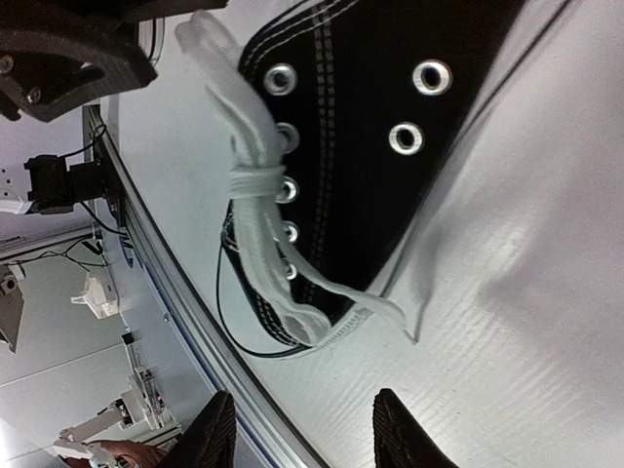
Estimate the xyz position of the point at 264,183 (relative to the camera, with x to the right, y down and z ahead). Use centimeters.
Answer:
(-1.1, -1.4, 9.1)

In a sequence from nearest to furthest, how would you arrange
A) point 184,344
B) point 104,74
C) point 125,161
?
1. point 104,74
2. point 184,344
3. point 125,161

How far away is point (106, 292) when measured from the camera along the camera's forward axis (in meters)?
0.741

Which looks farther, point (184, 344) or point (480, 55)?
point (184, 344)

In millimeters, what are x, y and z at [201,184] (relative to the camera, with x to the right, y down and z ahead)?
(-81, -39, 253)

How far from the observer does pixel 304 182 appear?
0.105 m

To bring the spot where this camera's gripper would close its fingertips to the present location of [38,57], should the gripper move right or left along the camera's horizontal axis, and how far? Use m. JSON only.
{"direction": "left", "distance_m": 0.105}

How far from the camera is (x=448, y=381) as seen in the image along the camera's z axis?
12.6cm

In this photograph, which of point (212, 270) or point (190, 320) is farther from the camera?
point (190, 320)

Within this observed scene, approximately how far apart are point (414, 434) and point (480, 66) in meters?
0.087

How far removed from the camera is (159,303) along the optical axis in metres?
0.393

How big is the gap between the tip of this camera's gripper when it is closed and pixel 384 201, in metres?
0.064

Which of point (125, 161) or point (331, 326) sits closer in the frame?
point (331, 326)

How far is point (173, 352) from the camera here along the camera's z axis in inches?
17.44

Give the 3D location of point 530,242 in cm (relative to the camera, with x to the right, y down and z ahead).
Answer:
(7.2, 0.3, 9.1)

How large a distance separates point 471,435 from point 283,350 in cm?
13.4

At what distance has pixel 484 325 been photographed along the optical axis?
10.9cm

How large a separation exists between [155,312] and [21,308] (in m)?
0.744

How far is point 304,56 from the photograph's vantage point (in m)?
0.084

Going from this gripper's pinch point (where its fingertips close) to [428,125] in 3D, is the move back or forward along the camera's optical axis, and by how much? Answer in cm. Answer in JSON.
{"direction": "back", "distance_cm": 1.7}

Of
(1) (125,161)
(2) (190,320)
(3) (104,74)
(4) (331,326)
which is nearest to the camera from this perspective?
(3) (104,74)

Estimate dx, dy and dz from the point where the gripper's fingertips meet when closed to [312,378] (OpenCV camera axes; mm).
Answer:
(2, 42, 109)

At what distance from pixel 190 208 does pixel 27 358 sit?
175.4 centimetres

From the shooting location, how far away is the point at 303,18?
0.262 ft

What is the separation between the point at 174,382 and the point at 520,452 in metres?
0.552

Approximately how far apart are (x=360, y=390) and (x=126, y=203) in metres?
0.409

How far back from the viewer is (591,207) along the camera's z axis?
0.073 m
